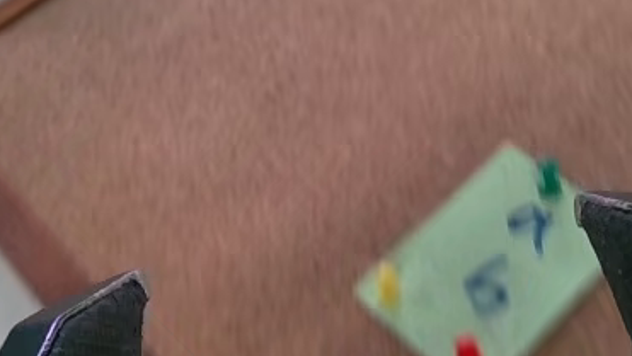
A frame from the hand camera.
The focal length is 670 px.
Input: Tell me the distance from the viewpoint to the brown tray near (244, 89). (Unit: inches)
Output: 10.9in
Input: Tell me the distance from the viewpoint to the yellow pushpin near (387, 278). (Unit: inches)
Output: 8.7in
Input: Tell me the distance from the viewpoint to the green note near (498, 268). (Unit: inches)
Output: 8.5in
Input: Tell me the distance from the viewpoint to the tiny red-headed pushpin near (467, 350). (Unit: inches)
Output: 8.0in
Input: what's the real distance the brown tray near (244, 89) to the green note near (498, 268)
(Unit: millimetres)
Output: 127mm
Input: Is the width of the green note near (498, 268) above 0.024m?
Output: yep
